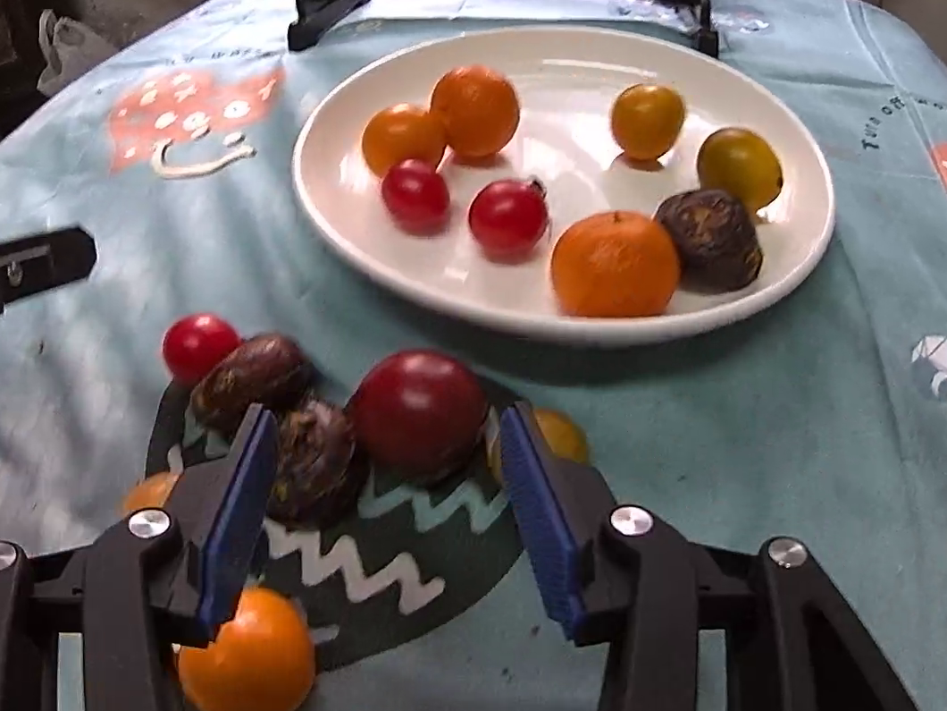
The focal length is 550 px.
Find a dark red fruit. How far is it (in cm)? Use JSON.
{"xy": [417, 410], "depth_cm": 14.6}
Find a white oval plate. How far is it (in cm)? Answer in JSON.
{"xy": [566, 71], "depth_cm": 31.7}
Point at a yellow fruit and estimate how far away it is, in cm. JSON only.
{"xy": [740, 164], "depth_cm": 19.5}
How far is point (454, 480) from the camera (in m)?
0.16
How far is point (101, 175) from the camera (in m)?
0.34
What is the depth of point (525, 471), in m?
0.10
